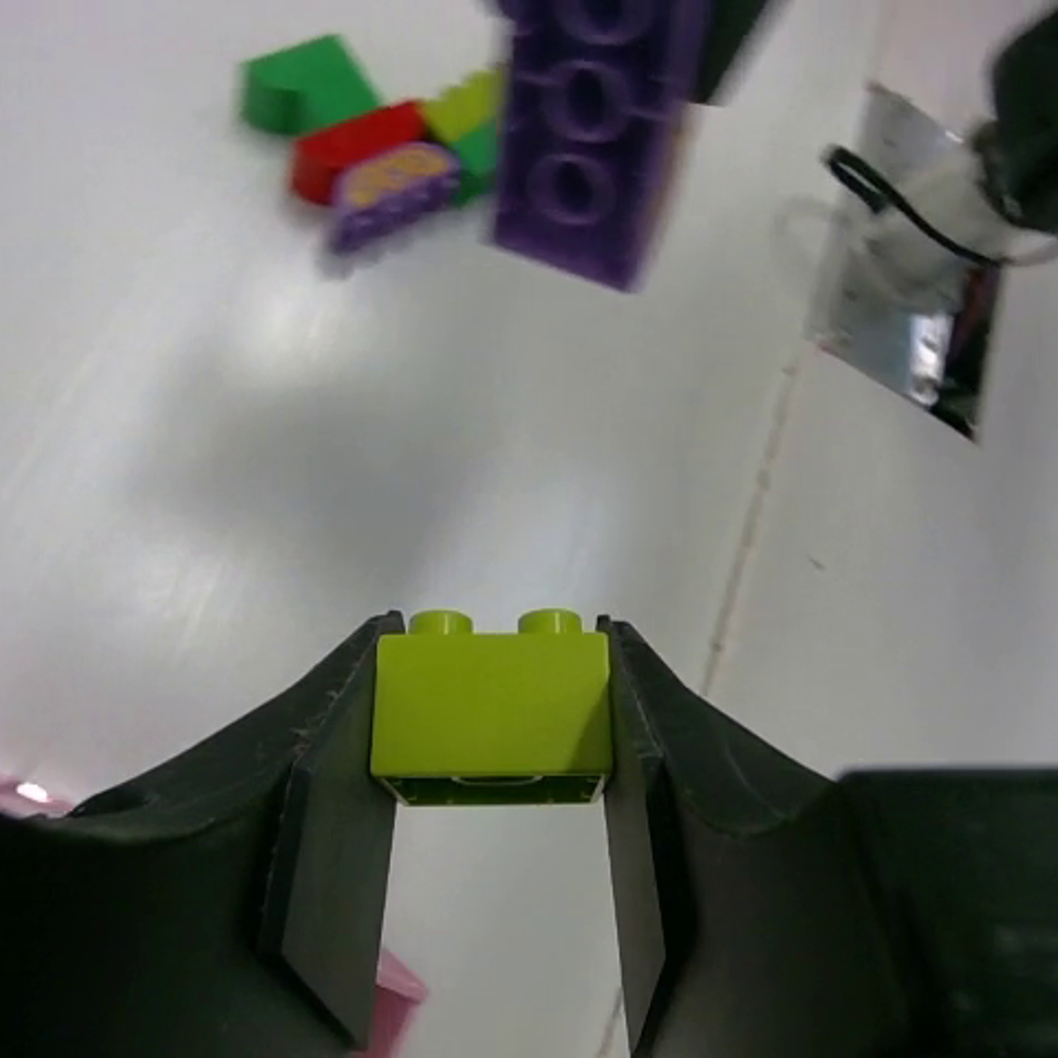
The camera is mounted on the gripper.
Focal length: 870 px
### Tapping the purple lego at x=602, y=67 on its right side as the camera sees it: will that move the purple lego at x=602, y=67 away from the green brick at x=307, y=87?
no

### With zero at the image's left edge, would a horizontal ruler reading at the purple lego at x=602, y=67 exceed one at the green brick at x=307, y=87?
yes

